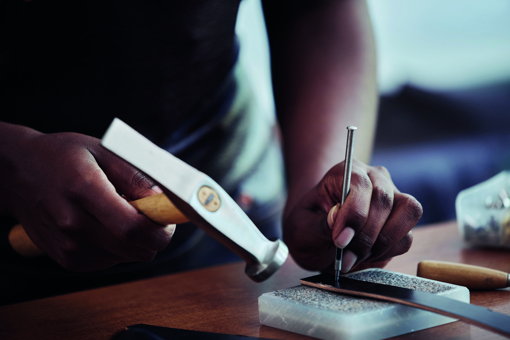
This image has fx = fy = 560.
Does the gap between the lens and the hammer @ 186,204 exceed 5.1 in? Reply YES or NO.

YES

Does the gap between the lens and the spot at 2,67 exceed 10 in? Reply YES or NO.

YES

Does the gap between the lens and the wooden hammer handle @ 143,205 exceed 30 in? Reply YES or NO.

NO

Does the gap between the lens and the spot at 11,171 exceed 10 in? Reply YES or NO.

YES

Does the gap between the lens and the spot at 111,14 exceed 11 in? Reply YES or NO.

YES

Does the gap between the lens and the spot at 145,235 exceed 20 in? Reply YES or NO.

NO

